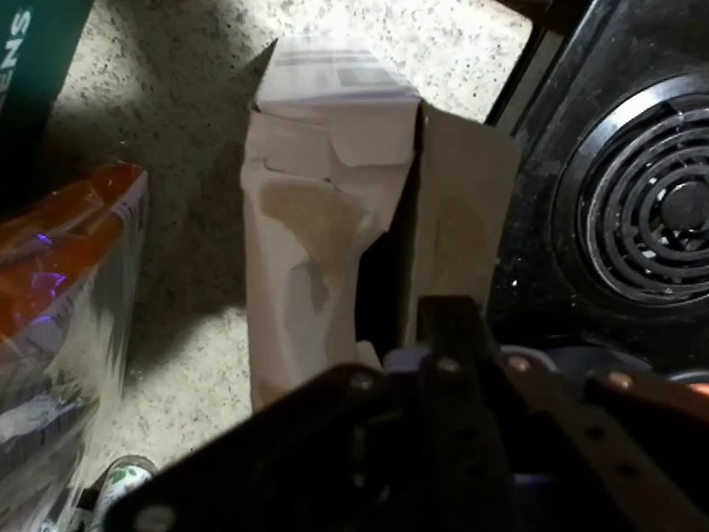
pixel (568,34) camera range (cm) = 41.1
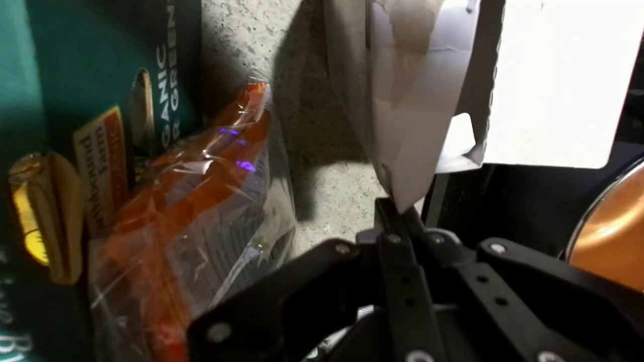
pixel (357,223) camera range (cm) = 55.2
